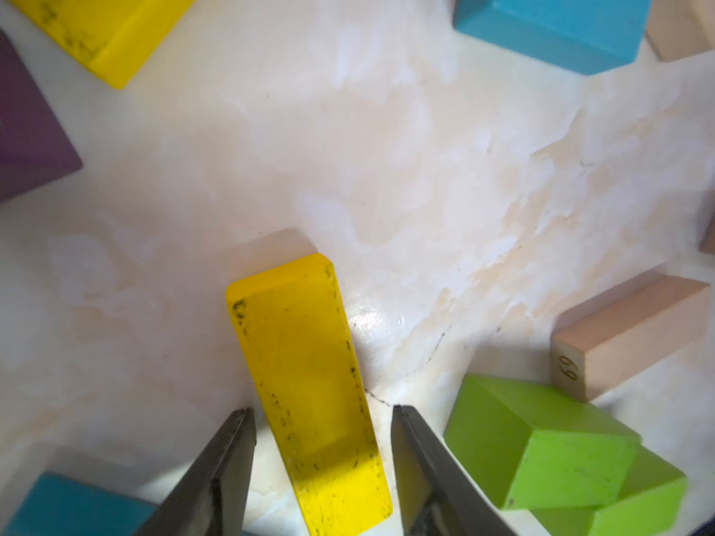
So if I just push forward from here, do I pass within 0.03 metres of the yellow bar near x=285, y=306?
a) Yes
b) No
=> b
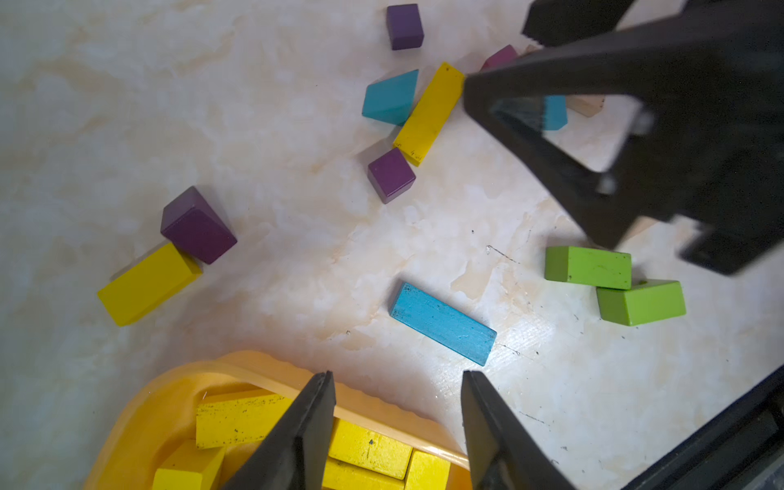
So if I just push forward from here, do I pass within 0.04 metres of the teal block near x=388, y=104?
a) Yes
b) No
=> b
